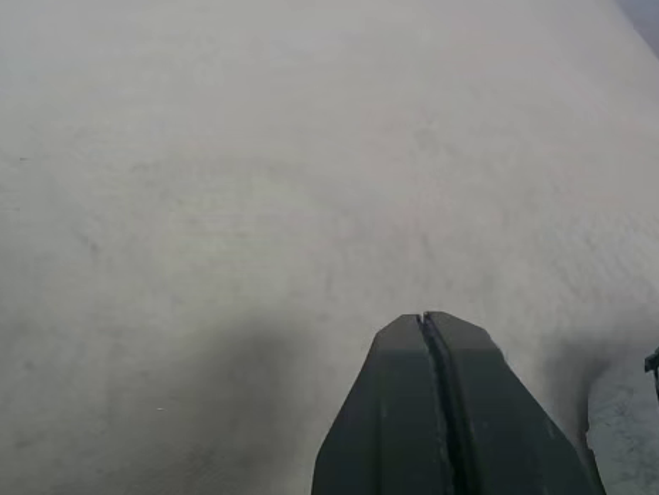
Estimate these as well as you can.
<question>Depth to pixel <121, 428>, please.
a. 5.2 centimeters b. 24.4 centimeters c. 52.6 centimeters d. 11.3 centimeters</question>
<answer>d</answer>
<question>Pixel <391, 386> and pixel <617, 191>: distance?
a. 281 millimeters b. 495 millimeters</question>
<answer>a</answer>
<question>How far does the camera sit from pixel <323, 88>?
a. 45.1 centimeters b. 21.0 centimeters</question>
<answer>b</answer>
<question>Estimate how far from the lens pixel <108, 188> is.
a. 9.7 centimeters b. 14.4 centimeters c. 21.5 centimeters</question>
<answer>b</answer>
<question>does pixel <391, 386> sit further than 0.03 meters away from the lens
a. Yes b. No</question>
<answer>a</answer>
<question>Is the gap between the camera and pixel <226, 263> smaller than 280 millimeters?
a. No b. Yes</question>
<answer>b</answer>
